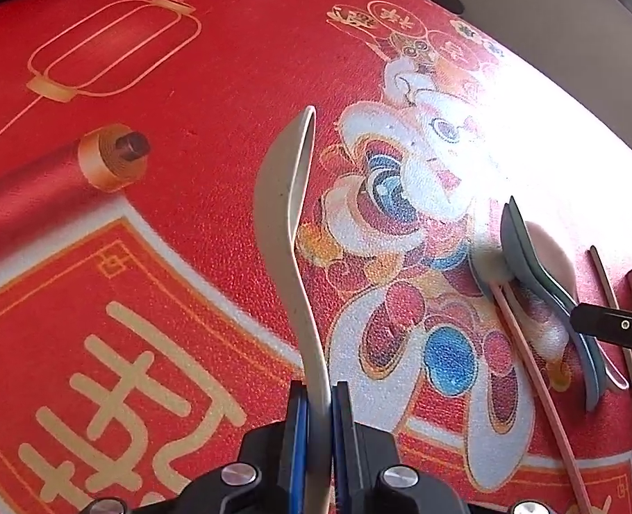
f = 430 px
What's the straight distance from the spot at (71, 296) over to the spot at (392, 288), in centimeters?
Looks like 15.5 cm.
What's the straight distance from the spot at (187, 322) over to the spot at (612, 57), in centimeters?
Looks like 140.8 cm.
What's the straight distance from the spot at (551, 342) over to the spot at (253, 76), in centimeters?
Looks like 26.6 cm.
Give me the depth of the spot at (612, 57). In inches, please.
Roughly 38.4 in.
